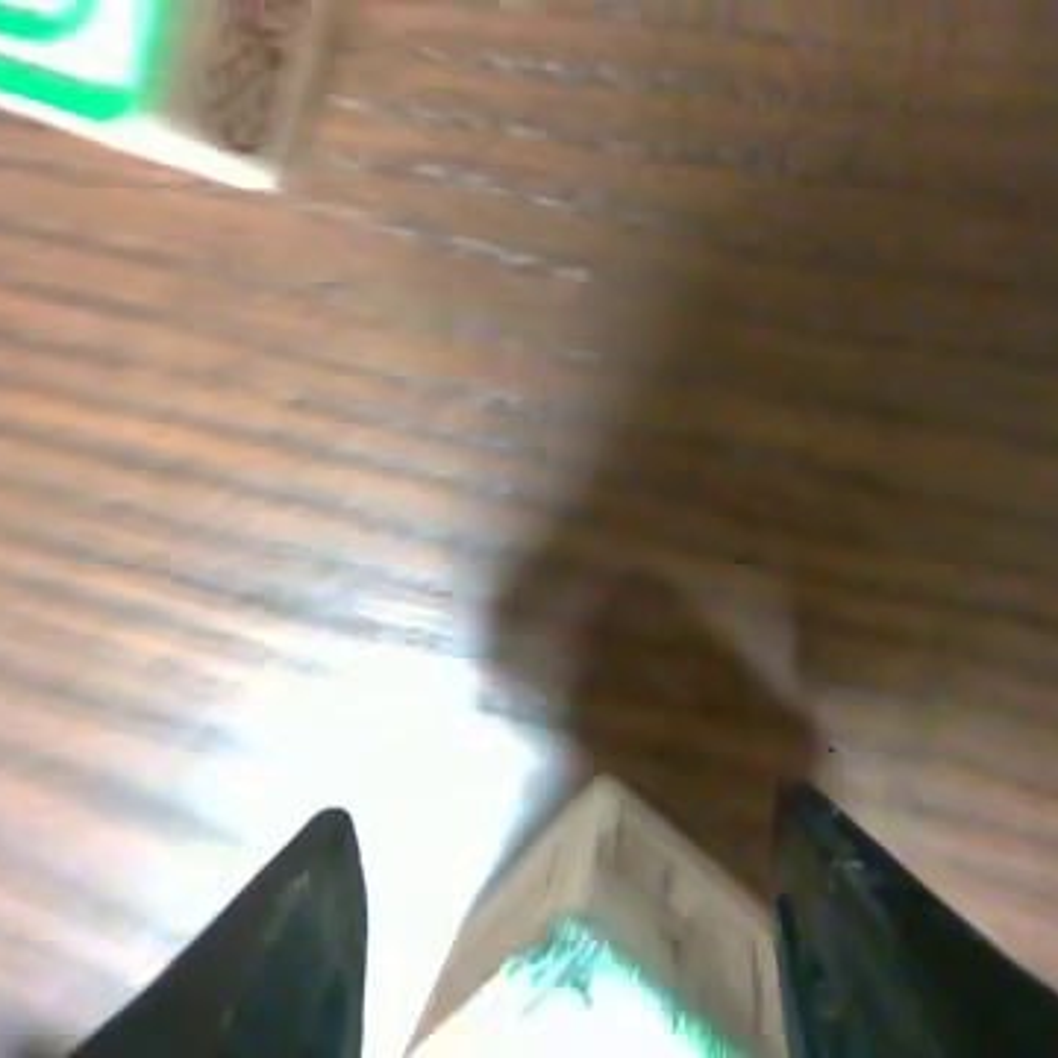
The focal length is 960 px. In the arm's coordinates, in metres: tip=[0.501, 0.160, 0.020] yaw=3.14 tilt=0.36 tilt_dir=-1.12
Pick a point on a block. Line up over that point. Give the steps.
Block: at (601, 938)
Where the gripper would land: (542, 857)
Error right in the image ≈ 0.007 m
Error up in the image ≈ -0.004 m
Image right, in the arm's axes = (cos(yaw), sin(yaw)) = (cos(3.14), sin(3.14)) = (-1.000, 0.002)
Image up, in the arm's axes = (-sin(yaw), cos(yaw)) = (-0.002, -1.000)
Move = error right × image right + error up × image up = 0.007 × (-1.000, 0.002) + (-0.004) × (-0.002, -1.000) = (-0.007, 0.004) m
New position = tip + move = (0.501, 0.160) + (-0.007, 0.004) = (0.494, 0.164) m
Distance to move = √((-0.007)² + 0.004²) = 0.008 m
Lined up before the move (within 0.02 m)? 0.008 < 0.02, so yes
